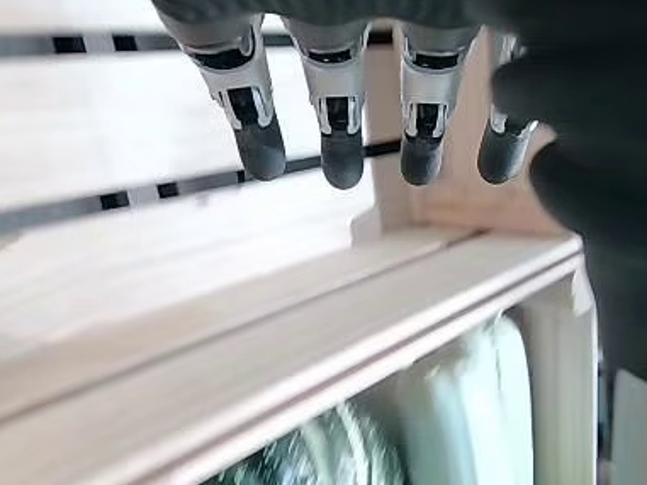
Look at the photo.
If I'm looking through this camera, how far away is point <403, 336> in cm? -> 25.2 cm
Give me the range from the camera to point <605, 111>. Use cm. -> 5.5 cm
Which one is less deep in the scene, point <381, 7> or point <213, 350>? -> Point <381, 7>
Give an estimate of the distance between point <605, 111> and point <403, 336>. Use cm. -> 20.6 cm
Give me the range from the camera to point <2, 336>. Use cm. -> 28.9 cm
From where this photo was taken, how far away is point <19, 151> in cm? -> 29.4 cm
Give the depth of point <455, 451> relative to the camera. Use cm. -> 31.2 cm
